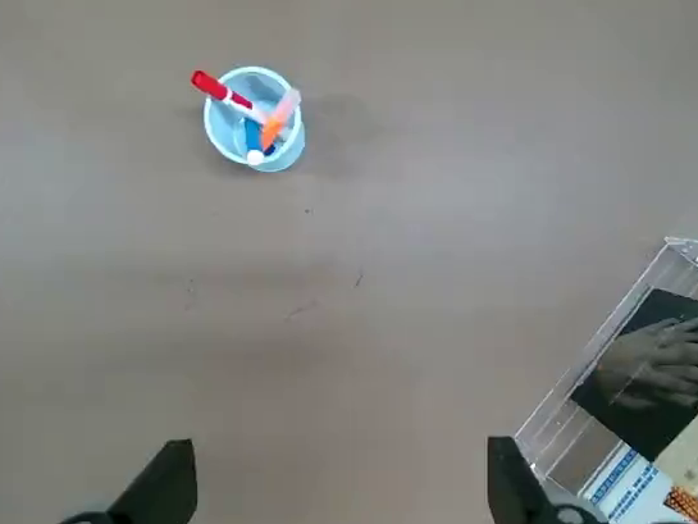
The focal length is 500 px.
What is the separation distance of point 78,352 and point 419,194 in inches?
17.28

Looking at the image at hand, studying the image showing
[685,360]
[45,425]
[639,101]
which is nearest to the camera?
[685,360]

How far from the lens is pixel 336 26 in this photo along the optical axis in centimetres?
56.0

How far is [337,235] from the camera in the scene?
1.884 feet

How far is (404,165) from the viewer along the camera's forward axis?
567 millimetres

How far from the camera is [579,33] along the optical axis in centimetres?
55.0

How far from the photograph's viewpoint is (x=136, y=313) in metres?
0.587

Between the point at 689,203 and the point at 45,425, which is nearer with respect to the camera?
the point at 689,203

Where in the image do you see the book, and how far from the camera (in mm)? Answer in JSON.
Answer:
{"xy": [664, 372], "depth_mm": 474}

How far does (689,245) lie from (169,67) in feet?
2.081

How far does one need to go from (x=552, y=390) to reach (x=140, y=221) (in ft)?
1.713

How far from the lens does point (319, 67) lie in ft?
1.848

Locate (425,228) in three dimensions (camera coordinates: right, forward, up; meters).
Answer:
(0.089, 0.570, 0.038)

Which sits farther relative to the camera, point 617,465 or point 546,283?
point 546,283

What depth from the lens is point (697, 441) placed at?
39.9cm

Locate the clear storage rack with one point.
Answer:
[683, 260]

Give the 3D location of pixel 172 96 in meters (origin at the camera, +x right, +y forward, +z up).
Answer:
(-0.200, 0.571, 0.187)

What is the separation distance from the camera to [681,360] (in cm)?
46.5

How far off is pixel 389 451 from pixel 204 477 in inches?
8.85
